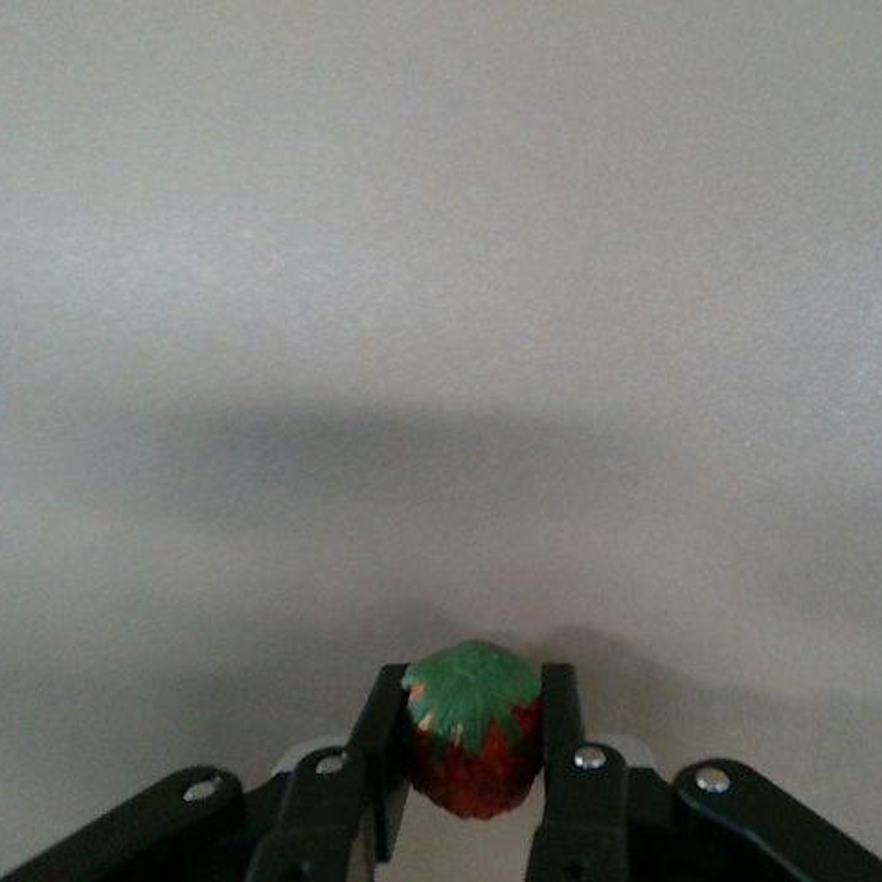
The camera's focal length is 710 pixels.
Width of the small red strawberry please. Use meters. Return JSON. -> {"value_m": 0.024}
Where along the depth axis is the small red strawberry, counting from the camera? Use meters. Return JSON. -> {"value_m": 0.137}
